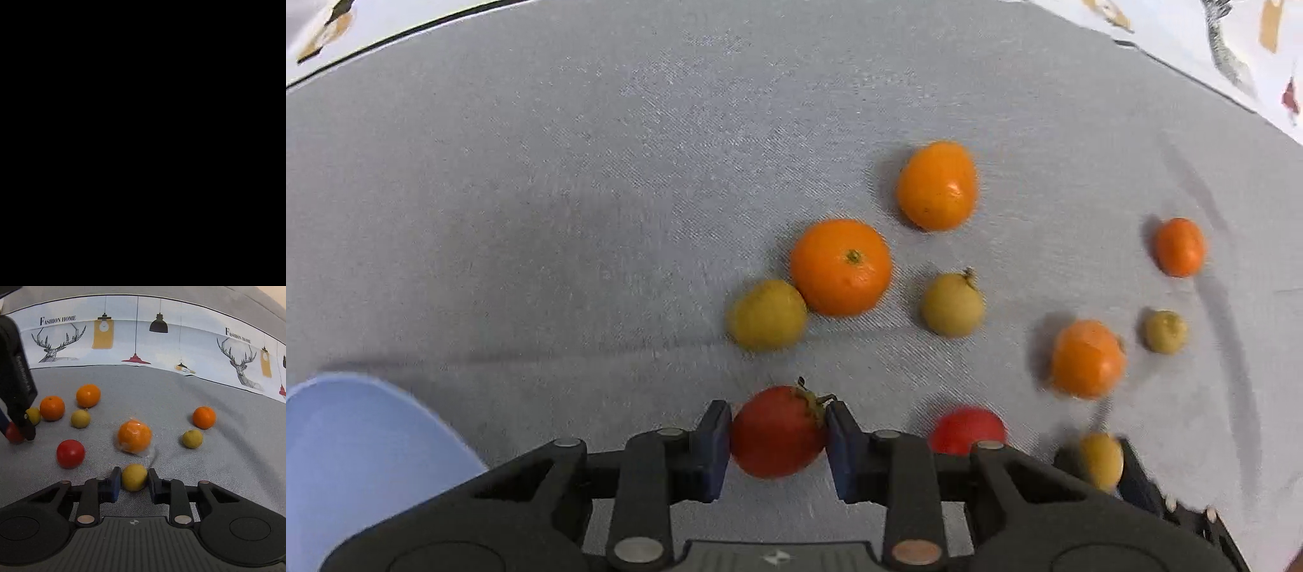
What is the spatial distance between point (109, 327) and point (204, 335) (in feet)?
0.974

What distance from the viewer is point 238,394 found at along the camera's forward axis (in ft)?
1.199

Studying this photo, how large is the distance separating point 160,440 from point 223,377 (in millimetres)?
358

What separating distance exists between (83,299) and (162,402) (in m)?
0.413

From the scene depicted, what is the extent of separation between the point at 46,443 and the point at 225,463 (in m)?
0.222

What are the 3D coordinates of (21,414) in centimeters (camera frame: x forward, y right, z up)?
(12.4, -11.5, 1.5)

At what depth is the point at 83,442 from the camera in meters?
0.186

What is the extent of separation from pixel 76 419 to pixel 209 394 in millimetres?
266

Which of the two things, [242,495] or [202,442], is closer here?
[242,495]

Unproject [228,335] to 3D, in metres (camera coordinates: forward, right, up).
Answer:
(0.438, 0.294, 0.315)

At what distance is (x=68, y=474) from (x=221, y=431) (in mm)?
219

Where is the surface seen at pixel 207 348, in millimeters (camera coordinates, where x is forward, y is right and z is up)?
(456, 209, 258)

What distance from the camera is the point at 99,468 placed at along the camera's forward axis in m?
0.161

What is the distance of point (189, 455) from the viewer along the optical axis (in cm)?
19.1

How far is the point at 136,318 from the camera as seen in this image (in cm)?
40.7

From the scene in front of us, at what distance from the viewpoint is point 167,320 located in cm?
41.5

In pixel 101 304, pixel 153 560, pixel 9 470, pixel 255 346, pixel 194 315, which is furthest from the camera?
pixel 255 346

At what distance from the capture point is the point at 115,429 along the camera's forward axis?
210 millimetres

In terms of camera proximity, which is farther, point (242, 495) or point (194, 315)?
point (194, 315)

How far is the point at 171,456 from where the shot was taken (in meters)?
0.186

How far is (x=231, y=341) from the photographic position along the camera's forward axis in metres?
0.447

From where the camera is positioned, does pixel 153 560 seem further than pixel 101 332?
No

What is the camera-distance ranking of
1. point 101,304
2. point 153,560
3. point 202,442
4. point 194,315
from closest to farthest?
point 153,560 < point 202,442 < point 101,304 < point 194,315
